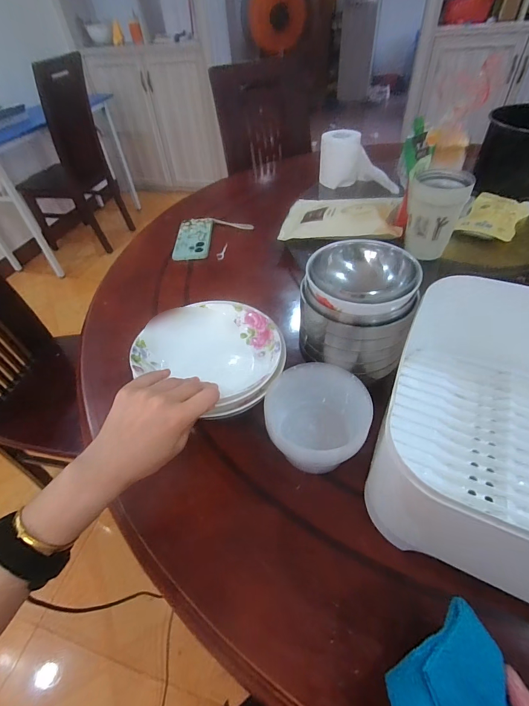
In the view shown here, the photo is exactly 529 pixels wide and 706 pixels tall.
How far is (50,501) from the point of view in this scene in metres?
0.286

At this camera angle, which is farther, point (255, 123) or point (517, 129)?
point (255, 123)

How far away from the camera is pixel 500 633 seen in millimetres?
297

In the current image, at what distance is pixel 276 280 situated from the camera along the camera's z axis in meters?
0.677

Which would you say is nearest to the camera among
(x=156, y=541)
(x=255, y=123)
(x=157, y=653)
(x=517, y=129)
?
(x=156, y=541)

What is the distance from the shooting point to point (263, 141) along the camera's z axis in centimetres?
127.4

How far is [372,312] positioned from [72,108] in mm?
2200

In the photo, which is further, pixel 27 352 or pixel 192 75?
pixel 192 75

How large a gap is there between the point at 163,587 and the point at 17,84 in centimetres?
253.4

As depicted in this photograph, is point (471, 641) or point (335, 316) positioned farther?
point (335, 316)

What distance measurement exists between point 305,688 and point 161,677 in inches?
30.09

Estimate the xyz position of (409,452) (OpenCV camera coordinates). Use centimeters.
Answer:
(16.6, 11.4, 39.1)

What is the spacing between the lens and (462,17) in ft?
5.657

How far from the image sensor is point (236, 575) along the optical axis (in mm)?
333

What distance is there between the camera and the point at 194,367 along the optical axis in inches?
17.42

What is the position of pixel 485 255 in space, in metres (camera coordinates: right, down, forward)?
(0.411, -0.180, 0.633)

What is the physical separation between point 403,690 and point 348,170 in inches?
36.06

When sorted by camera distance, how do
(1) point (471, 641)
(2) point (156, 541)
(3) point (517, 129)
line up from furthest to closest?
(3) point (517, 129)
(2) point (156, 541)
(1) point (471, 641)

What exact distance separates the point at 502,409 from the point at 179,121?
277.6 centimetres

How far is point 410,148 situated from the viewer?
1.933ft

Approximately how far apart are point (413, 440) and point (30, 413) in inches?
42.82

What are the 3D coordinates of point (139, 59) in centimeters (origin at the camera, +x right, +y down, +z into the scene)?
(-79.6, -187.0, 217.0)

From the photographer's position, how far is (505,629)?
29.7cm
